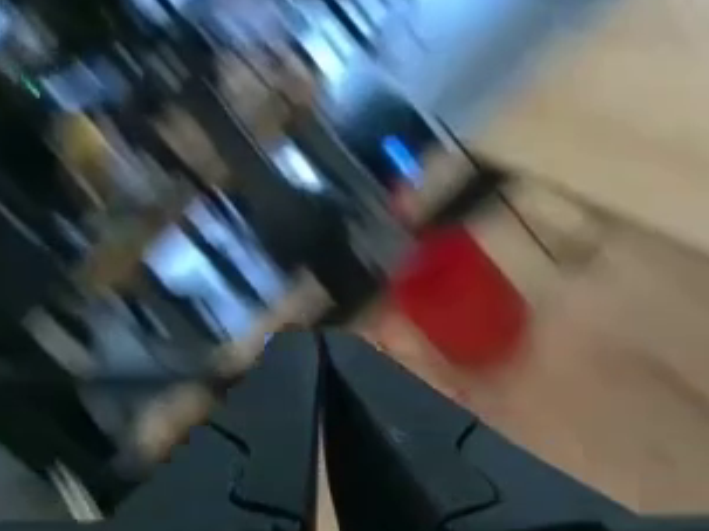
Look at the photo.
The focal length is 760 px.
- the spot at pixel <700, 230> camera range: 15 in.
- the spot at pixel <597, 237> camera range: 27 in.
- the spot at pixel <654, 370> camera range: 21 in.
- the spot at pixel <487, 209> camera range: 33 in.
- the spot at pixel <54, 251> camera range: 86 in.
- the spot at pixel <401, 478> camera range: 3 in.
